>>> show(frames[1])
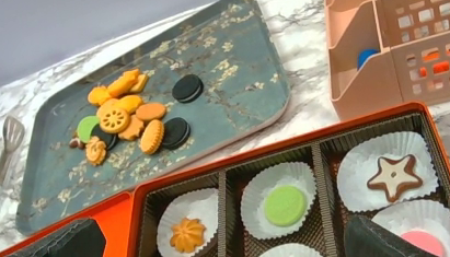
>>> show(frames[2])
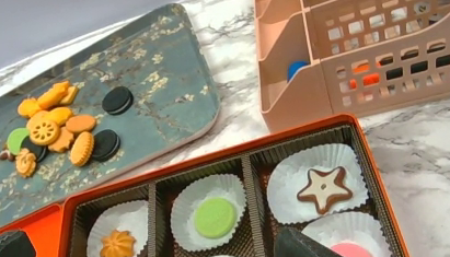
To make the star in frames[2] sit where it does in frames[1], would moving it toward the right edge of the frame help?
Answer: yes
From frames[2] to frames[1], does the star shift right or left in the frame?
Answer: right
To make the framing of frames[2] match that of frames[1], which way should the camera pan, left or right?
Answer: left
